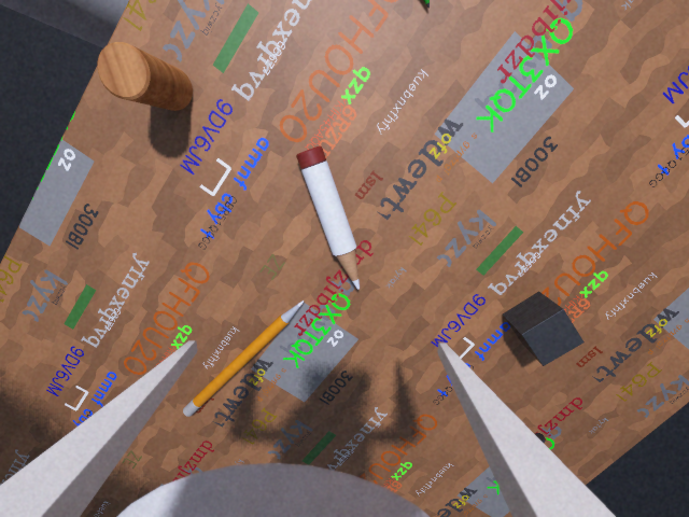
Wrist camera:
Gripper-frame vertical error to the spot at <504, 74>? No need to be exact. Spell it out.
one hundred thirty-one millimetres up
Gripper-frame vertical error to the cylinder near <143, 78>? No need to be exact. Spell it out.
one hundred eighteen millimetres up
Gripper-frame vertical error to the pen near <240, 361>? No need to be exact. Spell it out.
eighty-one millimetres down
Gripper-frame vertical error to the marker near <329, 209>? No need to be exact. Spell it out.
forty-four millimetres up
